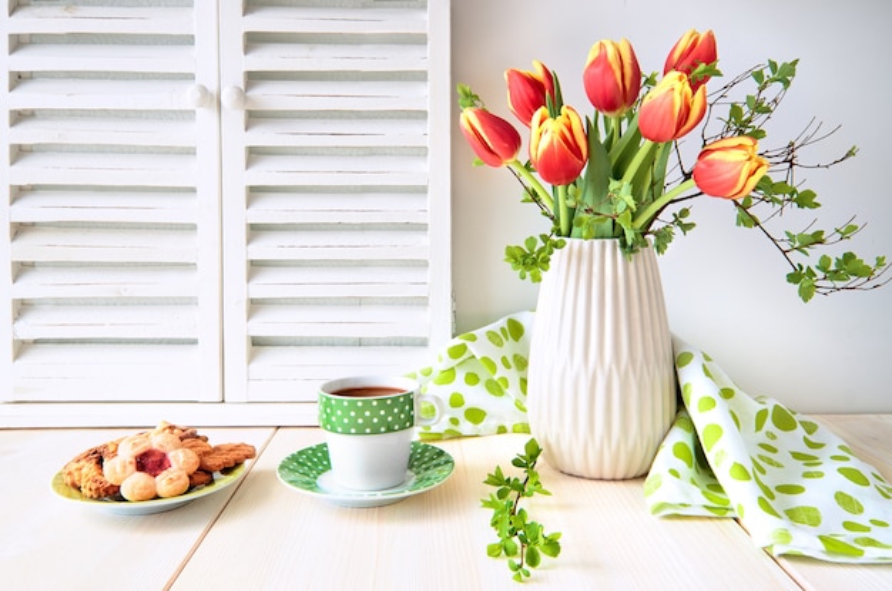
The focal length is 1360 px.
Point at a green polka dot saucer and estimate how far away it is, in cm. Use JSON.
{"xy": [327, 489], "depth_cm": 108.8}
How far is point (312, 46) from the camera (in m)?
1.301
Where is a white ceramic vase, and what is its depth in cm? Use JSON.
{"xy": [602, 362], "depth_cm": 112.8}
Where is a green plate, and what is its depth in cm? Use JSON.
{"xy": [151, 504], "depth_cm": 104.0}
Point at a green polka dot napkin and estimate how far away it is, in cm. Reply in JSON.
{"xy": [482, 380], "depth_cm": 129.1}
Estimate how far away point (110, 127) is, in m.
1.305
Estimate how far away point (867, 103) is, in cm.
137.1
